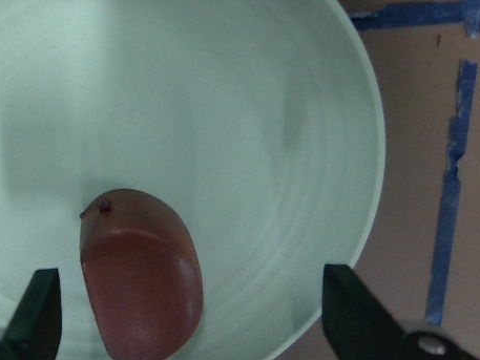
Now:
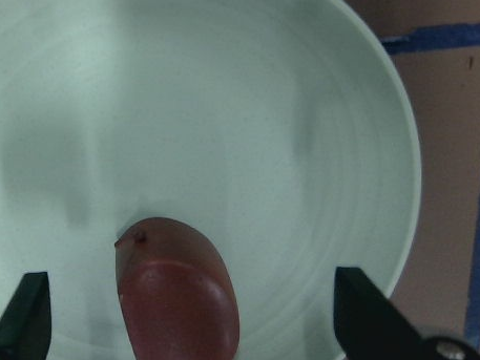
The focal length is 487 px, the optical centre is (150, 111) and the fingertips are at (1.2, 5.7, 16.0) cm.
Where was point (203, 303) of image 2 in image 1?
[168, 274]
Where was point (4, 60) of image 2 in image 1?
out of view
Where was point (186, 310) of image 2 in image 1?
[149, 280]
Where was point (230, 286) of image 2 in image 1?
[195, 257]
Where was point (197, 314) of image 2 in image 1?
[161, 285]
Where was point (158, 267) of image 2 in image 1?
[122, 237]
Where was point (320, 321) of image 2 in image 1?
[285, 295]
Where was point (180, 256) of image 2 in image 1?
[145, 227]
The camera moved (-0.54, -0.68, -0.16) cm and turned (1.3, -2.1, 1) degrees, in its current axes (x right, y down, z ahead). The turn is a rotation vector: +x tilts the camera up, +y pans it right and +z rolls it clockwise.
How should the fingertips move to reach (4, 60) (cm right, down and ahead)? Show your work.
In image 1: out of view, so can't triangulate
Depth ≈ 17.0 cm
Right of the camera = (x - centre x) × depth / focal length = (4 - 150) × 17.0 / 487 = -5.1 cm
Down from the camera = (y - centre y) × depth / focal length = (60 - 111) × 17.0 / 487 = -1.8 cm
From the fingertips = (right, down, depth) - fingertips = (-5.1, -1.8, 17.0) - (1.2, 5.7, 16.0) = (-6.3, -7.5, 1.0) cm
Is that point where the fingertips would close? no
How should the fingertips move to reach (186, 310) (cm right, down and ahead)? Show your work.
In image 1: (149, 280)
Lens distortion: small
With the camera's turn undone = (149, 280) rotated by (-1.3, 2.1, -1) degrees = (170, 292)
Disparity in y = 292 - 310 = -18 px
Pixels from centre = 292 - 111 = 181 px
Depth = (focal length × move down - pixels from centre × move ahead) / disparity = (487 × (-0.68) - 181 × (-0.16)) / (-18) = (-331.16 - (-28.96)) / (-18) = -302.2 / (-18) = 16.8 cm
Right of the camera = (x - centre x) × depth / focal length = (186 - 150) × 16.8 / 487 = 1.2 cm
Down from the camera = (y - centre y) × depth / focal length = (310 - 111) × 16.8 / 487 = 6.9 cm
From the fingertips = (right, down, depth) - fingertips = (1.2, 6.9, 16.8) - (1.2, 5.7, 16.0) = (0.0, 1.2, 0.8) cm
Is that point where the fingertips would close? maybe
